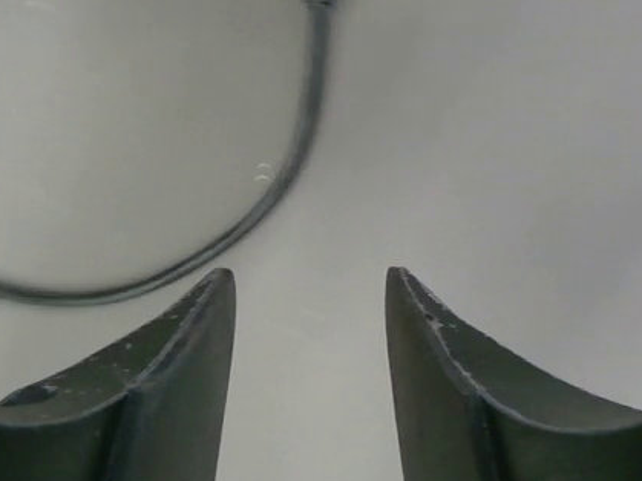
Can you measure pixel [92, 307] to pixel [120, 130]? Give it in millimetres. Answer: 80 mm
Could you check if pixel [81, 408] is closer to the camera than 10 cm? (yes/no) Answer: yes
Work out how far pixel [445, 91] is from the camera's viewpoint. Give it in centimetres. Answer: 24.5 cm
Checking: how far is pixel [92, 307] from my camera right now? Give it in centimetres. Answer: 26.8 cm
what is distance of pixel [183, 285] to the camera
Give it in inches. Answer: 10.5 in
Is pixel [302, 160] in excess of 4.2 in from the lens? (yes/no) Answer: yes
